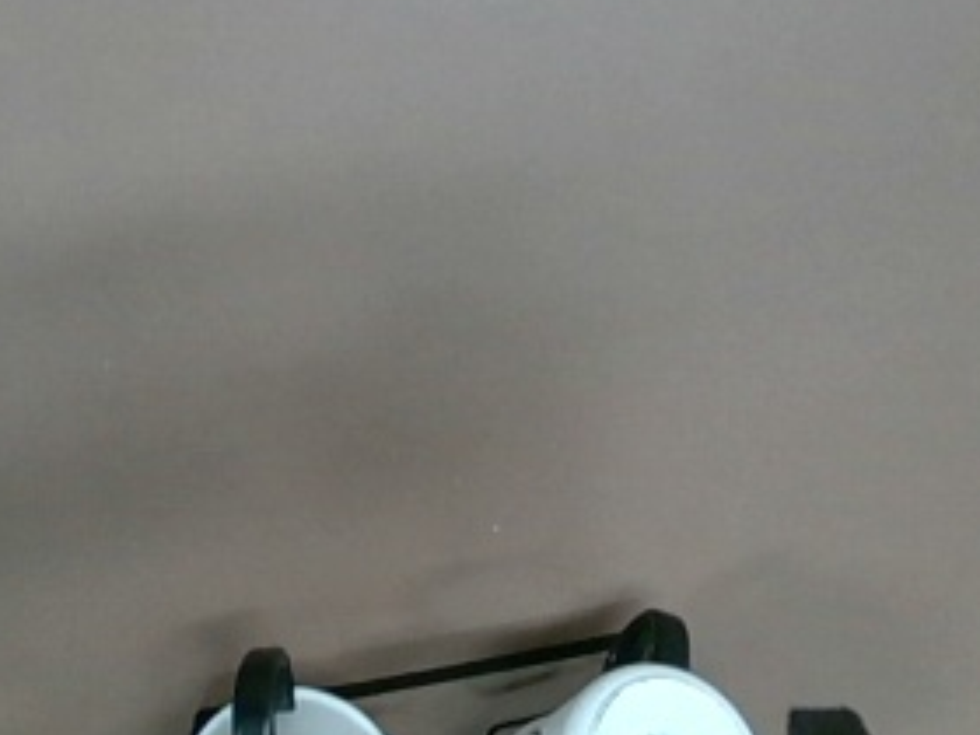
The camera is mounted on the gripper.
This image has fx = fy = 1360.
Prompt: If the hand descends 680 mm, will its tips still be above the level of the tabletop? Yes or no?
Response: no

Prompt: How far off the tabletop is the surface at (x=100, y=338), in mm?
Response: 0

